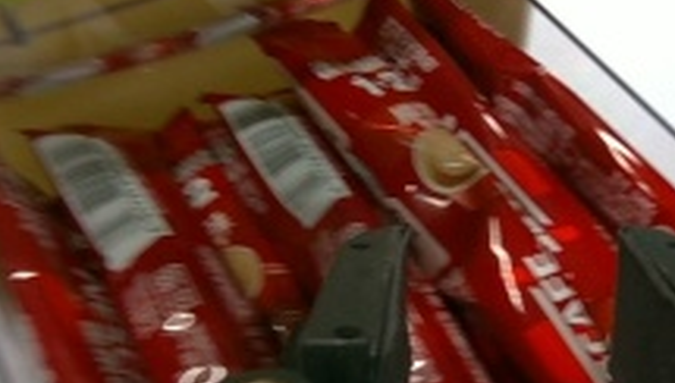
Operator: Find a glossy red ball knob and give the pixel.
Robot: No glossy red ball knob in view.
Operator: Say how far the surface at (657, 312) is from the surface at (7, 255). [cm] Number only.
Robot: 10.3
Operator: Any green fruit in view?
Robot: Nope.
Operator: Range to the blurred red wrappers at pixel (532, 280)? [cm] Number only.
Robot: 11.4
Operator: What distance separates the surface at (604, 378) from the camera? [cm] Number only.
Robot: 10.4
